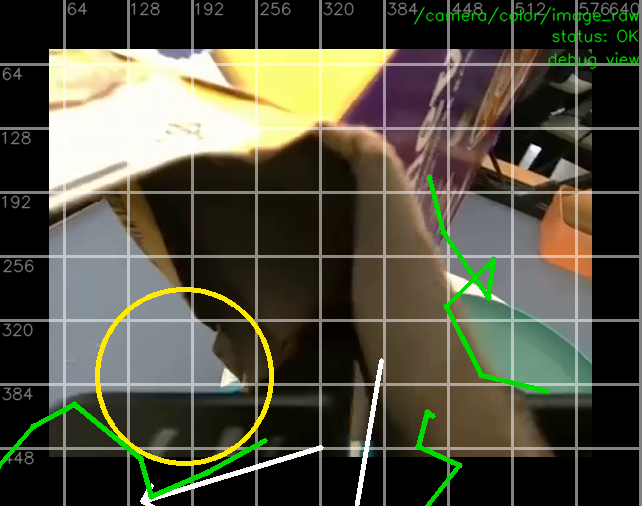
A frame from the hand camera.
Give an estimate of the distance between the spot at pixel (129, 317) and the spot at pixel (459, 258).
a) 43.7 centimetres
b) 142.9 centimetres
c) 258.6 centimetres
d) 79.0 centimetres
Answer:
a
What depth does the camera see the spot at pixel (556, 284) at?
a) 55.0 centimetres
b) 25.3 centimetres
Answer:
a
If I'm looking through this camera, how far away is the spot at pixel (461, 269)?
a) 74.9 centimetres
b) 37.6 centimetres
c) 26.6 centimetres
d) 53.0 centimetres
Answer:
d
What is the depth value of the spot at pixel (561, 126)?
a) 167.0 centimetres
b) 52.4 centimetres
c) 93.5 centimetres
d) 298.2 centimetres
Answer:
c
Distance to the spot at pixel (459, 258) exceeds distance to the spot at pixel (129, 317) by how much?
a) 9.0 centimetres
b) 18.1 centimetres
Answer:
b
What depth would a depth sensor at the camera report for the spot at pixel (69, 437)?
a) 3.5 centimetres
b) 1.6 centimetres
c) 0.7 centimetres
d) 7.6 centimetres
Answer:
a
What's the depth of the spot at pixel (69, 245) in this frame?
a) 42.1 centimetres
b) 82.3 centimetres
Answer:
a
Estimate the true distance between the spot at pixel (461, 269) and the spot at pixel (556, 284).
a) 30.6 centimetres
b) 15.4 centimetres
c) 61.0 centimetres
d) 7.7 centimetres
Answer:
b
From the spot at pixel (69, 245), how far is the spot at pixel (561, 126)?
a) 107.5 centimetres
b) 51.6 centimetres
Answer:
a
